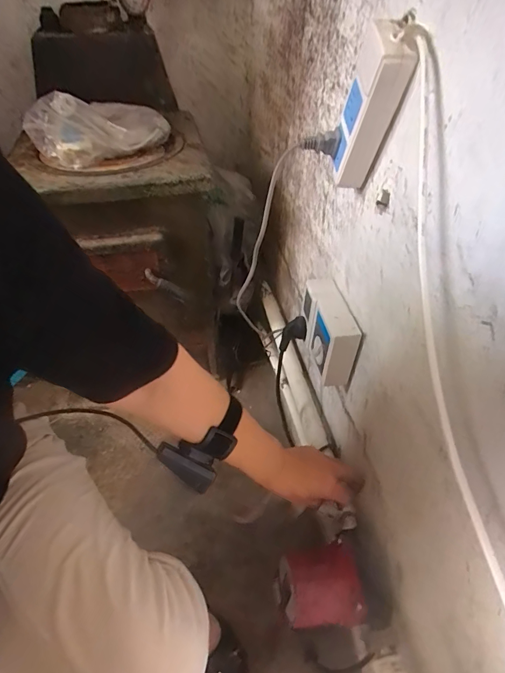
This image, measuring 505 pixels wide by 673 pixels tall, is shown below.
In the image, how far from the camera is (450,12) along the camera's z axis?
0.929 ft

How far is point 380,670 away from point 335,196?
0.546 metres

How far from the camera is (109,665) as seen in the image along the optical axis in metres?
0.234

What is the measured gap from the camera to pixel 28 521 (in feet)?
1.028

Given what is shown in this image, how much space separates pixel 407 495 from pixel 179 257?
1.766 feet

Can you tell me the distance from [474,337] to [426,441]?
0.121m

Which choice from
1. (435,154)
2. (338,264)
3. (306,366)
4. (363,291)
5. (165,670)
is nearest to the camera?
(165,670)

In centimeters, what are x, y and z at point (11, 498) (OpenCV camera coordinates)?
(-21.9, 14.8, 33.3)

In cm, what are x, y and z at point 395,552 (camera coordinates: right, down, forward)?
(16.0, 24.2, 41.1)

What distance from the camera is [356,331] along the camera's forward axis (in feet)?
1.530

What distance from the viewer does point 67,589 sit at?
0.867ft

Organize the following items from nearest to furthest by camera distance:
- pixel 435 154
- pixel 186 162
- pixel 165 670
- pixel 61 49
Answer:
pixel 165 670, pixel 435 154, pixel 186 162, pixel 61 49

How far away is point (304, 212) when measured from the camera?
0.650 meters

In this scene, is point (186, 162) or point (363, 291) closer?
point (363, 291)

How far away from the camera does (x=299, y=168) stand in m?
0.649

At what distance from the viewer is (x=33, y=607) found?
257mm

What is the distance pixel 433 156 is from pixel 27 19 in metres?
0.936

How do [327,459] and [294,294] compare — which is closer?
[327,459]

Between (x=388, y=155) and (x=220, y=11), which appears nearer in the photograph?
(x=388, y=155)

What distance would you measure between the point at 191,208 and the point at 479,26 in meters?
0.485

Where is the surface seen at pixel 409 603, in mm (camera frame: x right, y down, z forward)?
(167, 285, 387)

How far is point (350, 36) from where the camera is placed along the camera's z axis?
0.430 metres

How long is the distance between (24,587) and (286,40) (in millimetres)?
811
